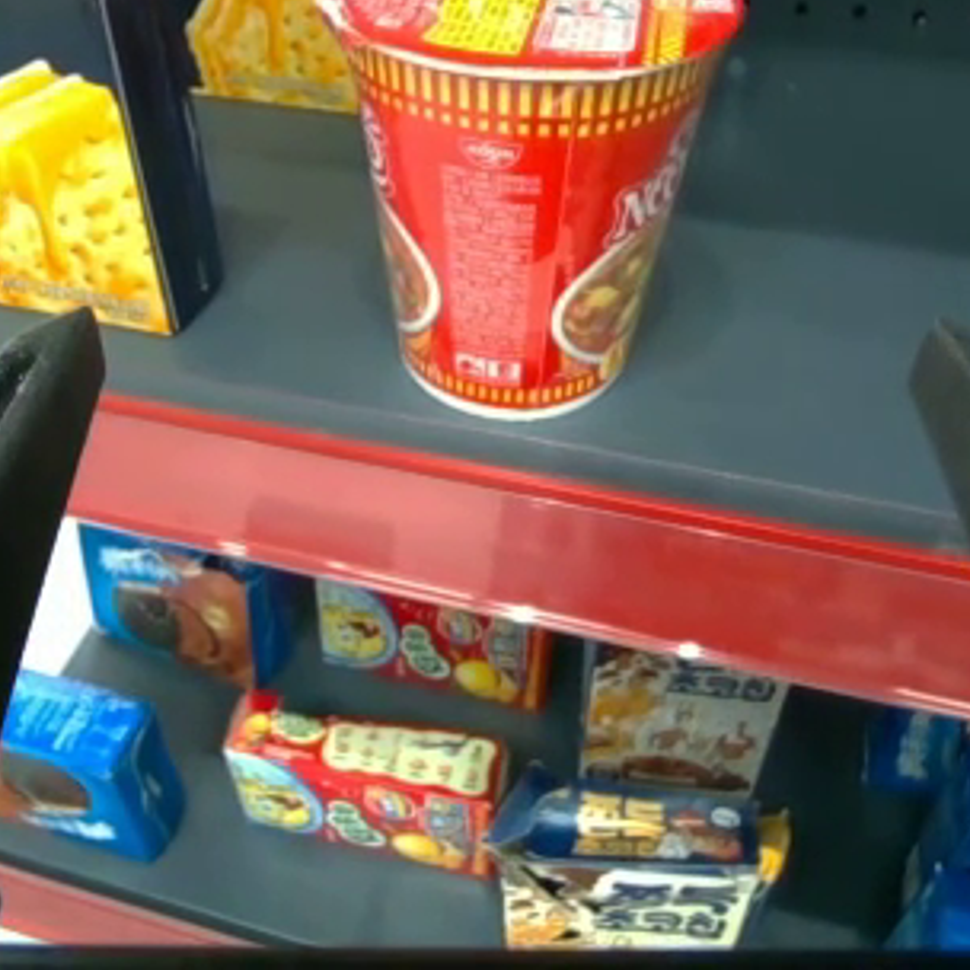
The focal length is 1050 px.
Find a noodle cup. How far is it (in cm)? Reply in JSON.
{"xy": [537, 157], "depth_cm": 21.1}
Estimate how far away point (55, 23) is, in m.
0.243
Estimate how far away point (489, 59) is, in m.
0.199
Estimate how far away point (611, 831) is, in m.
0.437
